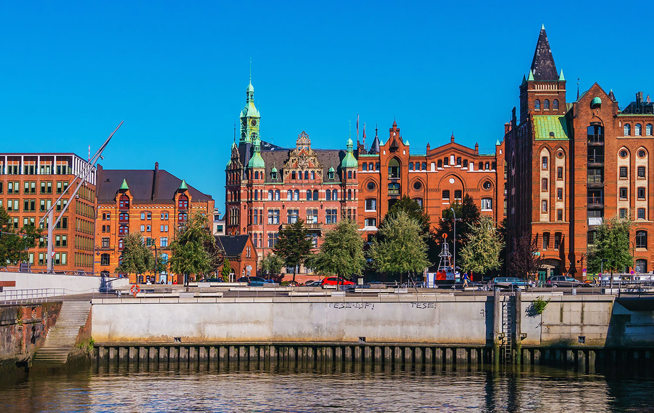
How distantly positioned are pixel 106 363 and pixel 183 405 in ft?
59.3

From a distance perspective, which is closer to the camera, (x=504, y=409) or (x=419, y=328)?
(x=504, y=409)

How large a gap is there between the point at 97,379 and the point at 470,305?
27651mm

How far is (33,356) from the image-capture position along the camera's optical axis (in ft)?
192

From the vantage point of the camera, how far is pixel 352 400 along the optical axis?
165 ft

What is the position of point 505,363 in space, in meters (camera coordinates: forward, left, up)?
(65.25, -13.15, -11.58)

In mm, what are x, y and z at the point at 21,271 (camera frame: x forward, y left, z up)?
(73062, 25190, -5376)

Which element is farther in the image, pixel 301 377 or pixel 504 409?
pixel 301 377

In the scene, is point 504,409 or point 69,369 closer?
point 504,409

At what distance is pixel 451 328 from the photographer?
66562 mm

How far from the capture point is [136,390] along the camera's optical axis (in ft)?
173

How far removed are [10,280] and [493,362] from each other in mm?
35688

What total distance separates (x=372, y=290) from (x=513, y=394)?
84.1ft

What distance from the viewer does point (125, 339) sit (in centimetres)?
6625

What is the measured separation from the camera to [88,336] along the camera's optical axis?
6494 centimetres

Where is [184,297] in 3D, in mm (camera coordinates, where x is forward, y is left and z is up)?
(68938, 11112, -7040)

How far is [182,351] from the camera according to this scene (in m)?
65.9

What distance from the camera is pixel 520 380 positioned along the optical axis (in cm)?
5816

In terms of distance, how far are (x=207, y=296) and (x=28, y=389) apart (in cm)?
1949

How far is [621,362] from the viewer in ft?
215

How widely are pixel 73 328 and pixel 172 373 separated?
826 centimetres
